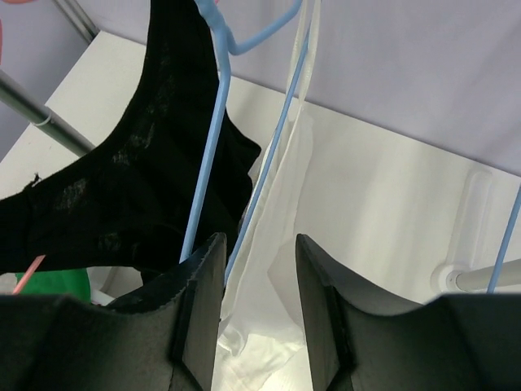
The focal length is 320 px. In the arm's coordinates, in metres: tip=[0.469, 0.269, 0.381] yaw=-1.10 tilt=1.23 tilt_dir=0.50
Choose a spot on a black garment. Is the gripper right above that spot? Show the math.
Black garment: pixel (115, 208)
Going straight down, the gripper lands at: (286, 295)
Error right in the image ≈ -0.137 m
Error up in the image ≈ 0.056 m
Image right, in the arm's axes = (cos(yaw), sin(yaw)) = (cos(-1.10), sin(-1.10)) = (0.454, -0.891)
Image up, in the arm's axes = (-sin(yaw), cos(yaw)) = (0.891, 0.454)
Move = error right × image right + error up × image up = -0.137 × (0.454, -0.891) + 0.056 × (0.891, 0.454) = (-0.012, 0.147) m
Target = tip + move = (0.469, 0.269) + (-0.012, 0.147) = (0.457, 0.416) m
Distance to move = √((-0.012)² + 0.147²) = 0.147 m
Lined up (within 0.02 m)? 0.147 ≥ 0.02, so no
